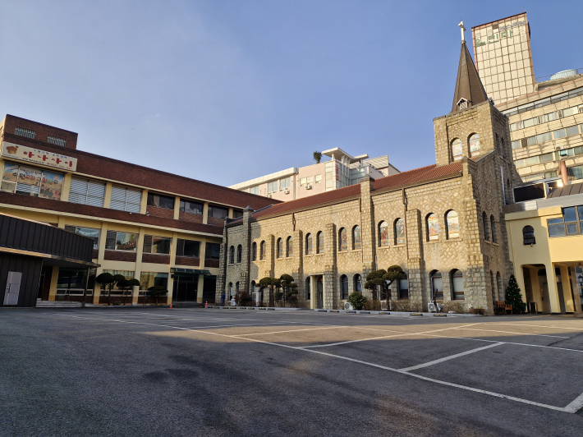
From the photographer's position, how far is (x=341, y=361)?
693 centimetres

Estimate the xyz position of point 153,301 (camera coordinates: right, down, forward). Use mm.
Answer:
(-14149, 8489, 37375)

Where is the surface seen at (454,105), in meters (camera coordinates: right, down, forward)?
(14.02, -9.71, 31.25)

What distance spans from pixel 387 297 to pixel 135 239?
2580 centimetres

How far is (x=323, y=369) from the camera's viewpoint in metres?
6.28

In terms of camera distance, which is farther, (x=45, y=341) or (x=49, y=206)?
(x=49, y=206)

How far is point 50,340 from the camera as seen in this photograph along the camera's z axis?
7.63 meters

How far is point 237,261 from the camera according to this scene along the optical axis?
39.8 metres

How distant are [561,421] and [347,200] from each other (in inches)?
1030

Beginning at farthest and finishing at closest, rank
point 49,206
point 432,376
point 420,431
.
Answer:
point 49,206
point 432,376
point 420,431

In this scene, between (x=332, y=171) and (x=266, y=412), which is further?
(x=332, y=171)

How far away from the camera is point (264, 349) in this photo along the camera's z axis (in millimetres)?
7699

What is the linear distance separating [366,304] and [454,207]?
29.5ft

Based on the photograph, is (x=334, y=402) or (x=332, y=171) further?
(x=332, y=171)

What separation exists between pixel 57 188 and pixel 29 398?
110 feet

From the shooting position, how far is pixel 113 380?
509 centimetres

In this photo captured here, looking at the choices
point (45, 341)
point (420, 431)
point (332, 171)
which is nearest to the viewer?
point (420, 431)

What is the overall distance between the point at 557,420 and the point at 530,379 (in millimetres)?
2088

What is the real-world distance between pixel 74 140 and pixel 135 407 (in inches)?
1566

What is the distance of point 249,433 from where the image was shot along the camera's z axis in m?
3.68

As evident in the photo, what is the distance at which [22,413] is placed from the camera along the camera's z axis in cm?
381

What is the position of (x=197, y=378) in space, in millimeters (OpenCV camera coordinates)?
(-1410, 2395, 5449)

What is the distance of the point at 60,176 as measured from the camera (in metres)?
32.7
